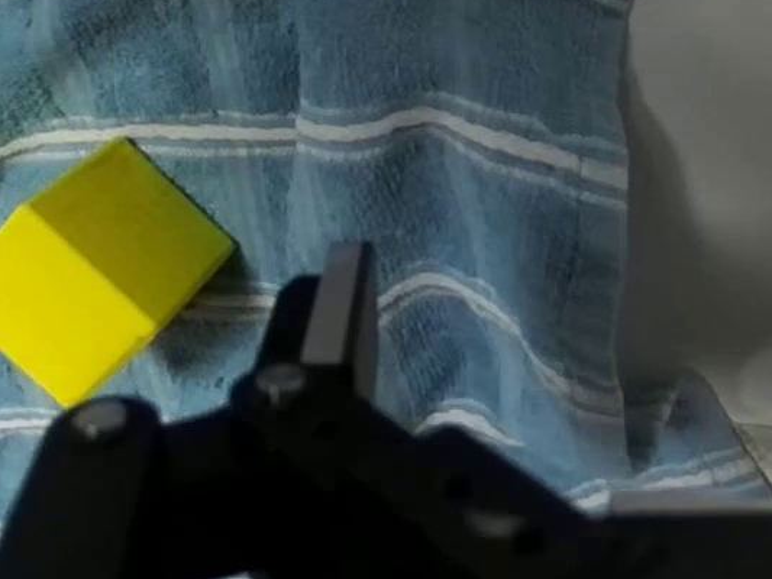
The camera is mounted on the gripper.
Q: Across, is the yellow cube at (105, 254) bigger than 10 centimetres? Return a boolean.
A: false
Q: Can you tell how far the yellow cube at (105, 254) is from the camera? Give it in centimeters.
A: 27.1 centimetres
